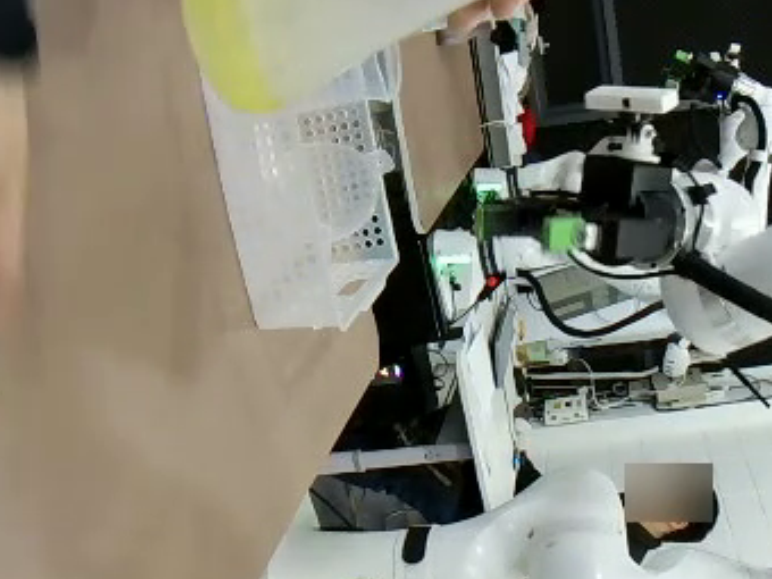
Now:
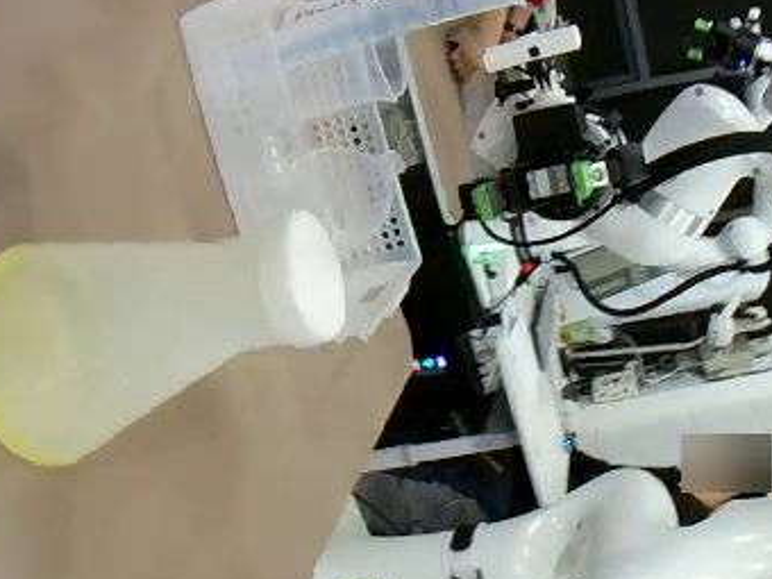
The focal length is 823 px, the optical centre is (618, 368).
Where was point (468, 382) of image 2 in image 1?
[423, 394]
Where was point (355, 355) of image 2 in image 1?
[327, 346]
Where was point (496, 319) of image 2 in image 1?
[457, 332]
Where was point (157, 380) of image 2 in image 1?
moved
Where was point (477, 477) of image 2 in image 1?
[425, 490]
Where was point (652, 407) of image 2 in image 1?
[602, 433]
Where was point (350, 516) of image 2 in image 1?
[305, 511]
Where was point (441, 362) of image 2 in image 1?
[397, 372]
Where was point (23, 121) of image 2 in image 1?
[37, 84]
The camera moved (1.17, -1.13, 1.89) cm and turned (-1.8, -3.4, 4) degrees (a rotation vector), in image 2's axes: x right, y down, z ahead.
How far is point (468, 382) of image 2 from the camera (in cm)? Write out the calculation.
Match in image 1: (423, 394)
Lens distortion: small
Corrected for the turn = (423, 394) rotated by (1.8, 3.4, -4) degrees = (475, 380)
Parallax in x = 475 - 468 = 7 px, too small to triangulate
Estimated depth ≈ 284.2 cm
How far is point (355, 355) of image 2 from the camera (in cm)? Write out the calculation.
Match in image 1: (327, 346)
Lens distortion: too large to triangulate
Estimated depth ≈ 76.4 cm
